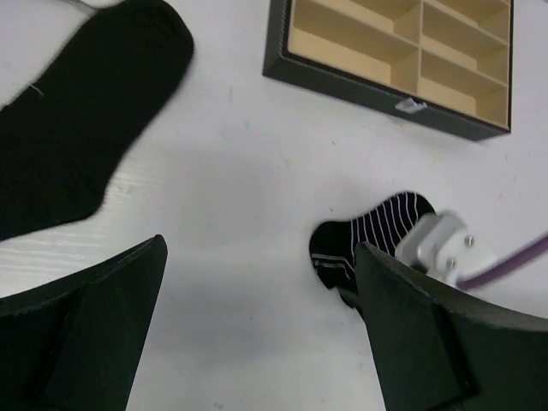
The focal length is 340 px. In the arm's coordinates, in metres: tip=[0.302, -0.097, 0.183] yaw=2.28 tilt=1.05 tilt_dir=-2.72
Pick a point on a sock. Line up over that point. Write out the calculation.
Sock: at (69, 128)
Going straight down, the gripper lands at: (184, 243)
Offset right in the picture ≈ -0.097 m
Offset up in the picture ≈ 0.091 m
Picture right, in the arm's axes = (cos(yaw), sin(yaw)) = (cos(2.28), sin(2.28)) = (-0.651, 0.759)
Picture up, in the arm's axes = (-sin(yaw), cos(yaw)) = (-0.759, -0.651)
Move = offset right × picture right + offset up × picture up = -0.097 × (-0.651, 0.759) + 0.091 × (-0.759, -0.651) = (-0.006, -0.133) m
New position = tip + move = (0.302, -0.097) + (-0.006, -0.133) = (0.296, -0.230) m
Distance to move = √((-0.006)² + (-0.133)²) = 0.133 m
Lined up already (within 0.02 m)? 0.133 ≥ 0.02, so no
